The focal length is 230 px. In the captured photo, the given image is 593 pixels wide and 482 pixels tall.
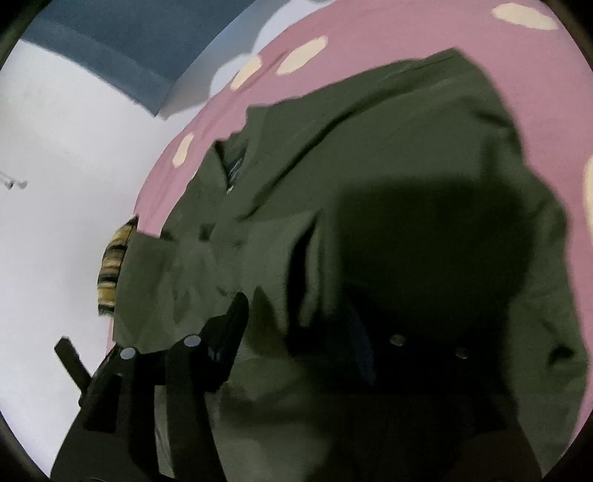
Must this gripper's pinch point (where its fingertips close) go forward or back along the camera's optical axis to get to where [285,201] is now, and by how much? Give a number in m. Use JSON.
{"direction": "forward", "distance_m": 0.041}

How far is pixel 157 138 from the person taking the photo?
855 millimetres

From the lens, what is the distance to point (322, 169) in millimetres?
153

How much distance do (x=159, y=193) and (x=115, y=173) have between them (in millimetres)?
876

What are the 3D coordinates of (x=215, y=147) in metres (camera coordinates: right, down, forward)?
(-0.124, -0.142, 0.310)

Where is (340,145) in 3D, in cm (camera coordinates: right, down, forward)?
(2.9, -6.5, 14.5)

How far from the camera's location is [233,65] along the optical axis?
599mm

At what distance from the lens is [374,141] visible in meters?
0.126

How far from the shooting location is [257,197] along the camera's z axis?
0.188m

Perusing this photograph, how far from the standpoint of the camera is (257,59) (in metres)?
0.399

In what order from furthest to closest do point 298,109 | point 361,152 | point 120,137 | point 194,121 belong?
point 120,137, point 194,121, point 298,109, point 361,152

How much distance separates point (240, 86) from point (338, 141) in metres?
0.398

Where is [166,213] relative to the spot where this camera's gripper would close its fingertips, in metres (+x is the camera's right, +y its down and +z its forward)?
(-0.290, -0.098, 0.316)

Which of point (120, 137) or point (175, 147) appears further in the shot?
point (120, 137)

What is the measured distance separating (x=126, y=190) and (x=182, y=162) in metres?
0.954

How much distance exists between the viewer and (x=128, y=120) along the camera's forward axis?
0.720 metres

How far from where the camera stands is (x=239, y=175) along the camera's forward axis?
0.778 feet

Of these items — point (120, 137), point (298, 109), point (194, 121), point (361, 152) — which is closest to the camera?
point (361, 152)

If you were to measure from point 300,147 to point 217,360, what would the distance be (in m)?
0.152

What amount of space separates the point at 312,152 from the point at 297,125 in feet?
0.148

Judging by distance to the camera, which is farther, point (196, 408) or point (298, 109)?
point (298, 109)

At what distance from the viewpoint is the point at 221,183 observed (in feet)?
0.866

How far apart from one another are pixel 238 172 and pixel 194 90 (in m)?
0.734

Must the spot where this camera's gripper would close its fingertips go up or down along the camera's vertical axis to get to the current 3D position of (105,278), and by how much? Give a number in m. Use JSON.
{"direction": "down", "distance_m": 0.103}

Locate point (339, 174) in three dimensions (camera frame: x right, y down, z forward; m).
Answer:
(0.028, -0.043, 0.142)

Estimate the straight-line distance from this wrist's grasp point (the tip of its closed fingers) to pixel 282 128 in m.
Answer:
0.166

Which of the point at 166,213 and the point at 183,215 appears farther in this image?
the point at 166,213
